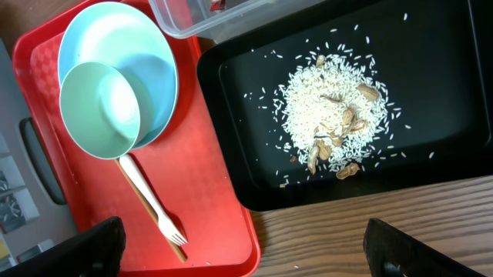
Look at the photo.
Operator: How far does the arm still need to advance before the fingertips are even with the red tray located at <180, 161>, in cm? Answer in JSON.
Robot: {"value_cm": 22}
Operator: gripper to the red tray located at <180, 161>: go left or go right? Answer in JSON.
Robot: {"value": "left"}
